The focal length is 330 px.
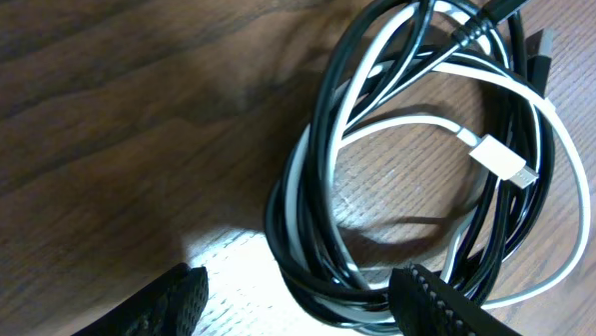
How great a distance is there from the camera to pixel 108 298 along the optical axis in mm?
93

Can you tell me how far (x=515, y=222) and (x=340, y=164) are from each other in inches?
3.36

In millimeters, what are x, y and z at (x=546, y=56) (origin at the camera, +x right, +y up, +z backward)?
(102, 46, -132)

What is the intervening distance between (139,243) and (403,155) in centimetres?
9.9

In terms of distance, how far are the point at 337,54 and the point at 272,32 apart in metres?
0.021

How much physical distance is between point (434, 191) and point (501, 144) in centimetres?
3.2

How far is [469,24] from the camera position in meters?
0.104

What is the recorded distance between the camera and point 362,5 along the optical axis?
107 millimetres

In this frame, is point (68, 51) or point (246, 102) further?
point (246, 102)

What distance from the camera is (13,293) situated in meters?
0.083

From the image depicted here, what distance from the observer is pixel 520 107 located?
128 mm

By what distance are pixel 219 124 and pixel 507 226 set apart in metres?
0.125

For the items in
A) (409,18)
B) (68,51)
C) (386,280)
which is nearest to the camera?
(68,51)

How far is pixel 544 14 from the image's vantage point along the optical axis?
0.147m

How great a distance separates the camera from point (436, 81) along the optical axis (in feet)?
0.420

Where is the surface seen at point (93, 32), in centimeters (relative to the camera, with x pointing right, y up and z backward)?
(-5.0, 3.3, -7.8)

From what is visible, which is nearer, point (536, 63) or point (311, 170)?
point (311, 170)

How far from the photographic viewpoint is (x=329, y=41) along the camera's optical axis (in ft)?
0.345

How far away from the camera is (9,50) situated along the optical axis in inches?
2.85

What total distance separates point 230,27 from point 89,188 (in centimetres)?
5.8

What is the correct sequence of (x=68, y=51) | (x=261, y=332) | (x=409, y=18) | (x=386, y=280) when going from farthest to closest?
(x=386, y=280) > (x=261, y=332) > (x=409, y=18) > (x=68, y=51)

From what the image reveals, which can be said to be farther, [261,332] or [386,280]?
[386,280]

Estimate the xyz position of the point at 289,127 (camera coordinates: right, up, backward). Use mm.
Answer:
(-3, 13, -105)
